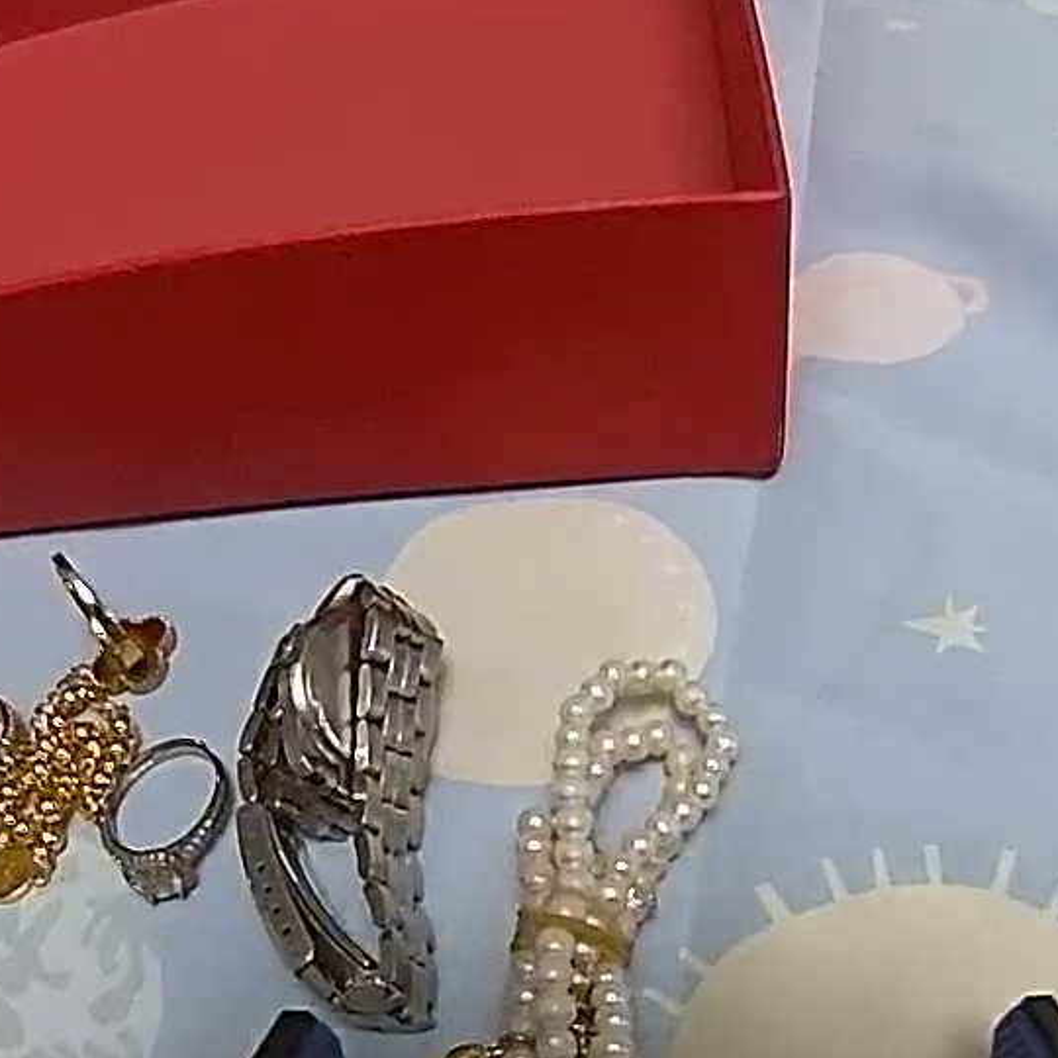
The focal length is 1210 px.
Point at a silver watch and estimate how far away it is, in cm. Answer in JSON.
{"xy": [349, 780], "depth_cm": 14.5}
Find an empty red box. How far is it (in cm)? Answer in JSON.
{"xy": [269, 392], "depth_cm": 16.3}
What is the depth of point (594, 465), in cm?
17.9
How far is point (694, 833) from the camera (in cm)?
14.9
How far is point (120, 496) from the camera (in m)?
0.179
